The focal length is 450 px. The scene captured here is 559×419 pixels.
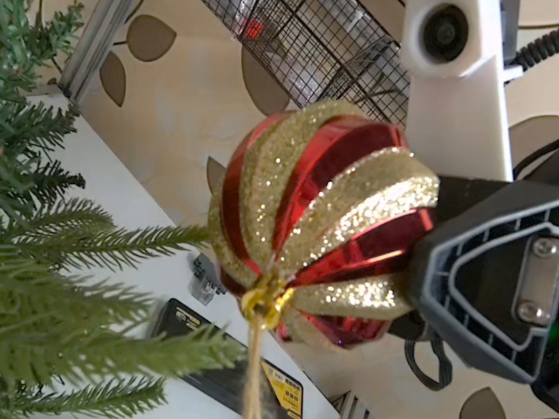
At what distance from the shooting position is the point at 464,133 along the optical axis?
0.223 meters

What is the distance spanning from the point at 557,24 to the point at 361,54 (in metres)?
0.233

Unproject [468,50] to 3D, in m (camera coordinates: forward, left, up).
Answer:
(0.213, -0.086, 0.067)

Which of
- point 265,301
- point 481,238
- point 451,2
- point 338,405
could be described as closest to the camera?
point 265,301

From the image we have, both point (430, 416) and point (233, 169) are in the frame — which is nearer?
point (233, 169)

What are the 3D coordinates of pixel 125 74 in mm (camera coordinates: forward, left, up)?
(799, 272, 221)

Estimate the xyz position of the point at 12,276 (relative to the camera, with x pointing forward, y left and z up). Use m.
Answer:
(0.120, 0.073, -0.017)

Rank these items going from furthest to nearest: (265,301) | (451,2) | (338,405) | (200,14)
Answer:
1. (338,405)
2. (200,14)
3. (451,2)
4. (265,301)

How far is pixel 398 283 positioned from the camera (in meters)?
0.147

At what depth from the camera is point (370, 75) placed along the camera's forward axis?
0.616m

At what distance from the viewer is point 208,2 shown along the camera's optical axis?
1.827 feet

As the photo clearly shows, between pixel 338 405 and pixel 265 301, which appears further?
pixel 338 405

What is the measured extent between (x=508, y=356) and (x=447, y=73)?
12.3cm

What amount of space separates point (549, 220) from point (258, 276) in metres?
0.118

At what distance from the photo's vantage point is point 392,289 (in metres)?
0.147

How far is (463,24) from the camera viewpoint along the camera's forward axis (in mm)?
214

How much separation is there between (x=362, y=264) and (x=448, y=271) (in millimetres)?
28

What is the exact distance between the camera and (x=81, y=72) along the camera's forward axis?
799 mm

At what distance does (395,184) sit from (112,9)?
2.438 feet

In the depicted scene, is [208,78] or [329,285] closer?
[329,285]

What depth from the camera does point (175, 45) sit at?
75.3cm

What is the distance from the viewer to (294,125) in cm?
14.6

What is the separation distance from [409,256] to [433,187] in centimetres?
2.2
